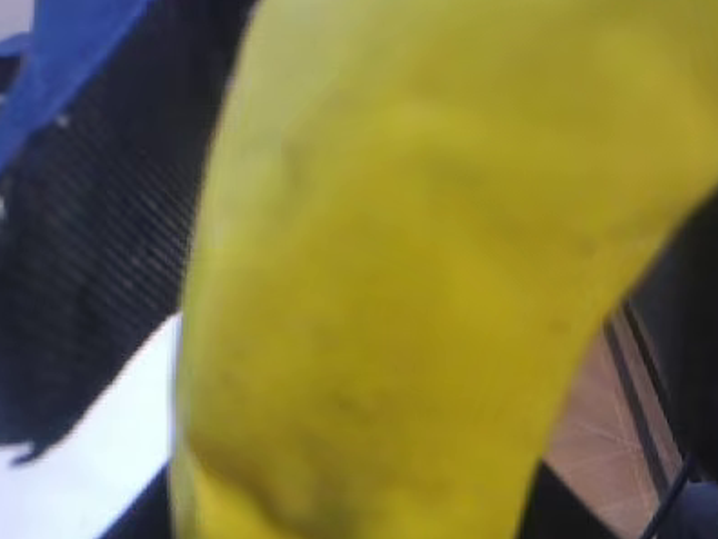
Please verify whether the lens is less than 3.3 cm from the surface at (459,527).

No.

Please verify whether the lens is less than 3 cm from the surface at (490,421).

No.

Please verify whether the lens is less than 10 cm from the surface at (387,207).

Yes.

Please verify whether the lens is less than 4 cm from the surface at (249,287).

No.

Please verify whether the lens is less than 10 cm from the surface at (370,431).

Yes.

